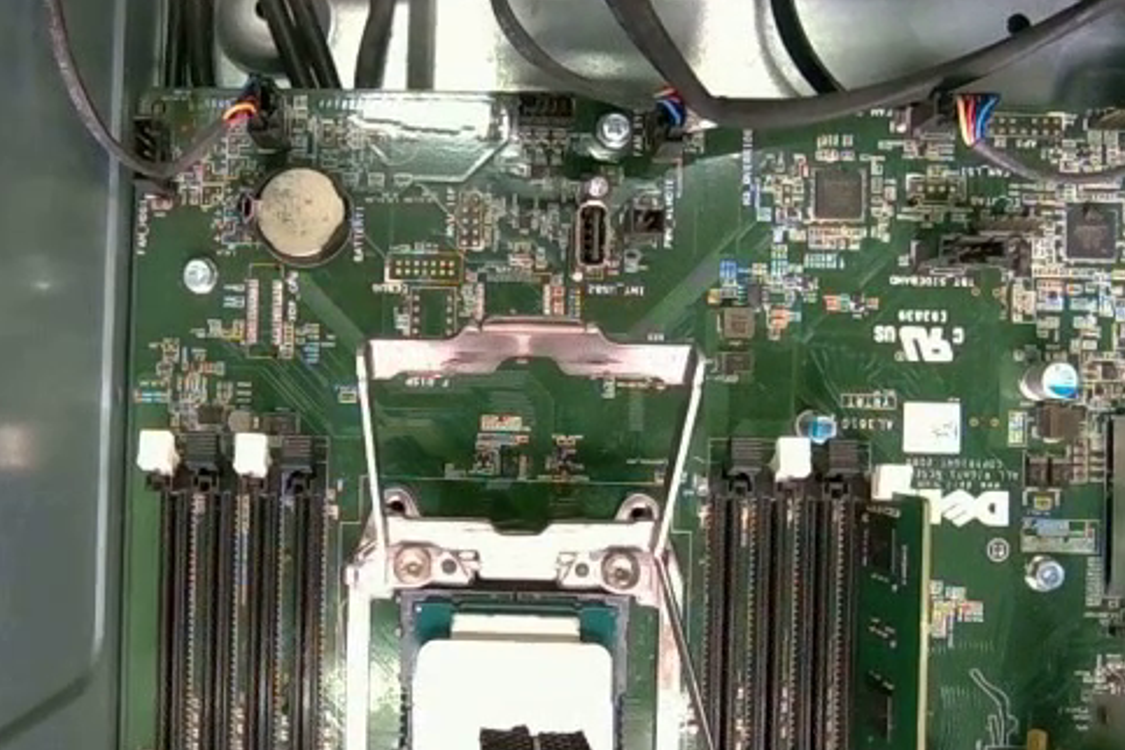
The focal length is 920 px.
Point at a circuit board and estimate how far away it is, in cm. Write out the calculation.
Location: (874, 294)
Opposite edges: (126, 503), (1104, 518)
Size in pixels = sqrt((1104 - 126)^2 + (518 - 503)^2) = 978 px
Physical size: about 22.3 cm
Depth = focal length * physical size / size in pixels = 920 * 22.3 / 978 = 21.0 cm
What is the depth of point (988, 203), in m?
0.21
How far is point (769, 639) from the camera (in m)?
0.21
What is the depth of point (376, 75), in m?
0.23
